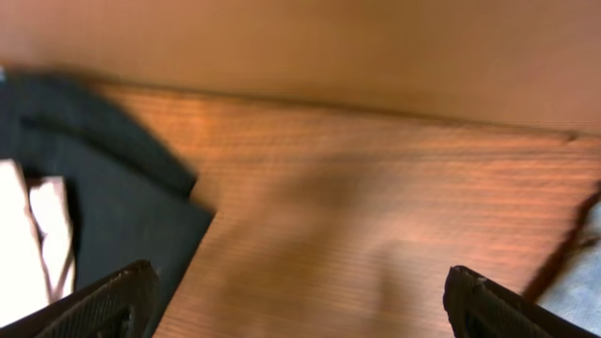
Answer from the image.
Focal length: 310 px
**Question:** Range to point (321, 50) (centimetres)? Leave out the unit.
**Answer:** 13.9

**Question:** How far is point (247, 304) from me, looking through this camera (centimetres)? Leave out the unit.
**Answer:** 18.3

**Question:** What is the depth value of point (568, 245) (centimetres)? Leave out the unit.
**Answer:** 16.5

